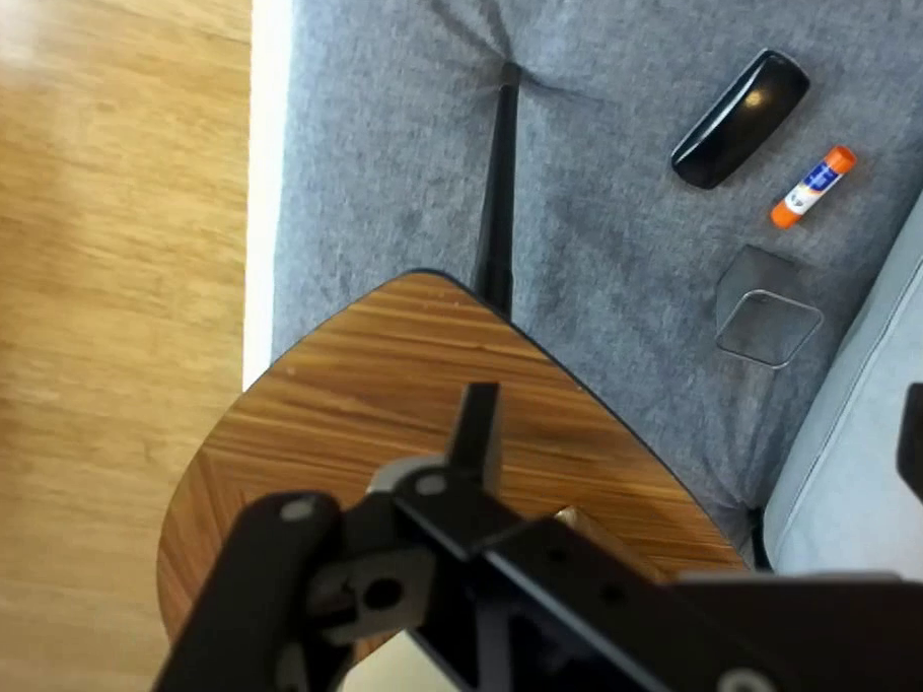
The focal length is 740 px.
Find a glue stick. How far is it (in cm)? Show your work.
Pixel: (822, 178)
Endpoints: (775, 225), (850, 150)
Apparent size = √((850 − 775)² + (225 − 150)²) = 106 px
Real size ≈ 10.6 cm
Distance from the camera = focal length × real size ÷ apparent size = 740 × 10.6 ÷ 106 = 74.0 cm
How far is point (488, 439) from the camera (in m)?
0.132
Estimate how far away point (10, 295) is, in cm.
135.8
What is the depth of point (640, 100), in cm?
75.9
